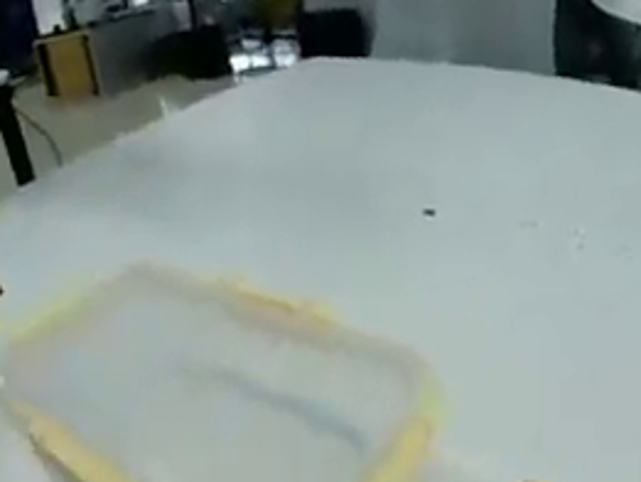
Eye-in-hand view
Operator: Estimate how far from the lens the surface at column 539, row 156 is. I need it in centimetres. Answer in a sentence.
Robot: Relative to the camera, the surface at column 539, row 156 sits at a depth of 54.0 cm.
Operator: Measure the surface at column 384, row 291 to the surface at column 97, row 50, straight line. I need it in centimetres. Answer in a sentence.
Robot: The distance separating the surface at column 384, row 291 and the surface at column 97, row 50 is roughly 475.3 cm.
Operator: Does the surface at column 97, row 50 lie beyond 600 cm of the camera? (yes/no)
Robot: No
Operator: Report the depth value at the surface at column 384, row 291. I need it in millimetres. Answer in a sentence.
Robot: The estimated depth of the surface at column 384, row 291 from the camera is 352 mm.
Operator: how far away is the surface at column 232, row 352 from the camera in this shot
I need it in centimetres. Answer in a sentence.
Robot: Looking through the camera, the surface at column 232, row 352 is about 30.7 cm away.
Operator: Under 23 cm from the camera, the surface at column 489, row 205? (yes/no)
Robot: No
